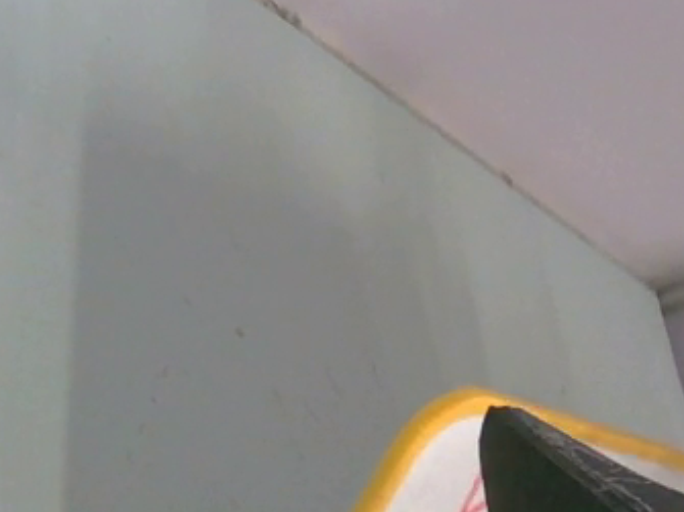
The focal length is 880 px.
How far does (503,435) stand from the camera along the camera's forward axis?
141mm

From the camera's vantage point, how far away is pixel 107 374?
0.355m

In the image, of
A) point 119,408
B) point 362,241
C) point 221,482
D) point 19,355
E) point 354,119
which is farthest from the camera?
point 354,119

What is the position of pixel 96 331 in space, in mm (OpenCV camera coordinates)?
(-104, 32, 361)

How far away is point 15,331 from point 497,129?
474 millimetres

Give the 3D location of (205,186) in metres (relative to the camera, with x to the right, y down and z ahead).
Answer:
(-0.072, -0.036, 0.456)

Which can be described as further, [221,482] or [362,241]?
[362,241]

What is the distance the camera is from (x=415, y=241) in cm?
60.0

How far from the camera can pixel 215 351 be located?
1.344 ft

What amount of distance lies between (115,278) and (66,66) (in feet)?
0.365

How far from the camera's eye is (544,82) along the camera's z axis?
676mm

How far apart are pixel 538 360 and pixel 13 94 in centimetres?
43.2

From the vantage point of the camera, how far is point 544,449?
0.411ft

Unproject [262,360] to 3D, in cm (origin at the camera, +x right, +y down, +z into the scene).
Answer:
(-4.0, 5.2, 43.2)

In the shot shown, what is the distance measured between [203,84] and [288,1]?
0.130 m

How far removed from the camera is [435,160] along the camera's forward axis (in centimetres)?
67.4

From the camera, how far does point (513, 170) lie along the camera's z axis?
75.9 centimetres

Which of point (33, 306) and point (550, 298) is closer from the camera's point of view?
point (33, 306)

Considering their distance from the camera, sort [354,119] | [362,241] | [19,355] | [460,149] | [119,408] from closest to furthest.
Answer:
[19,355] < [119,408] < [362,241] < [354,119] < [460,149]

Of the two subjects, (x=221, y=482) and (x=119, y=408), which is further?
(x=221, y=482)

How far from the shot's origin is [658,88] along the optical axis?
0.693 meters

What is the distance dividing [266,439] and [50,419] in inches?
4.61

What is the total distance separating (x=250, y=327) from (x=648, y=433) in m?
0.466
